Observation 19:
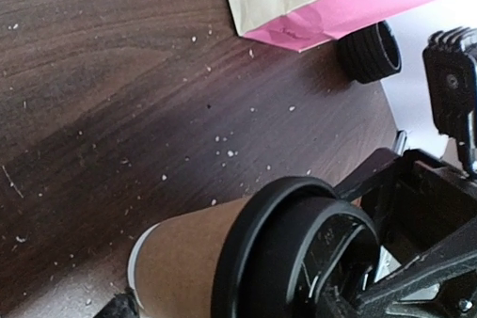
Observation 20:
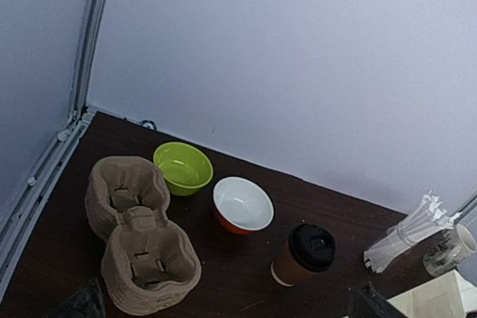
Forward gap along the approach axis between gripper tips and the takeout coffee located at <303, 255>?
Something like 284 millimeters.
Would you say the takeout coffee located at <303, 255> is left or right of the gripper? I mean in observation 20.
Easy: right.
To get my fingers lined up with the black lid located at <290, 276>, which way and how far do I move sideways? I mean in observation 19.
19 millimeters to the right, roughly.
